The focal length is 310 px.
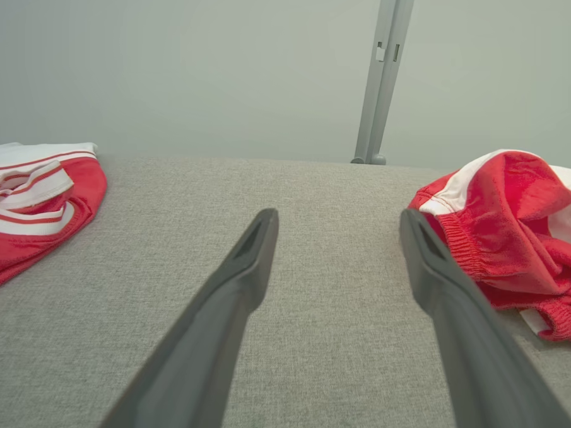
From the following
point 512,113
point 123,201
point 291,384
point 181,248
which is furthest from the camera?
point 512,113

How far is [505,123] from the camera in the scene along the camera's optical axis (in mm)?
713

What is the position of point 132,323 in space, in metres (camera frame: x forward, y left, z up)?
(0.214, 0.097, -0.071)

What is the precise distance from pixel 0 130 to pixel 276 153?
0.58 m

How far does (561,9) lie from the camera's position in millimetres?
561

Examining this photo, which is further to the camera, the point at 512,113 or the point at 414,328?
the point at 512,113

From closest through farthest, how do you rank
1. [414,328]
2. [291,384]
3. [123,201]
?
[291,384]
[414,328]
[123,201]

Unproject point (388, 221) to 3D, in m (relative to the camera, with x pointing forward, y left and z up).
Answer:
(0.307, -0.106, -0.008)

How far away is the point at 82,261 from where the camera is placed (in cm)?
25.8

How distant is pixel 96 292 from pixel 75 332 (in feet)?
0.10

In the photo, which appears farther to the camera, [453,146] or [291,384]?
[453,146]

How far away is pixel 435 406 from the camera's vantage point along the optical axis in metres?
0.17

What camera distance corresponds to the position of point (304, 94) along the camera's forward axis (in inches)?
26.44

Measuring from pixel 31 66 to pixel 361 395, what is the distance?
801 millimetres

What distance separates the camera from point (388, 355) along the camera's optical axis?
0.20 meters

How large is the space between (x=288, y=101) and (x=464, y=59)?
41.0 centimetres

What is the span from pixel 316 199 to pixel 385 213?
0.08 m

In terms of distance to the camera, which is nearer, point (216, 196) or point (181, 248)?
point (181, 248)

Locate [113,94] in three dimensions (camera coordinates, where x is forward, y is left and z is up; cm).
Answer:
(66.7, 35.0, 24.5)

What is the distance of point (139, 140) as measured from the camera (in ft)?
2.38

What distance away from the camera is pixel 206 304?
0.07 metres

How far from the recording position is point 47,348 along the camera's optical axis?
0.20m

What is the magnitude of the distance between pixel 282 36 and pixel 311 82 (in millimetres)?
106
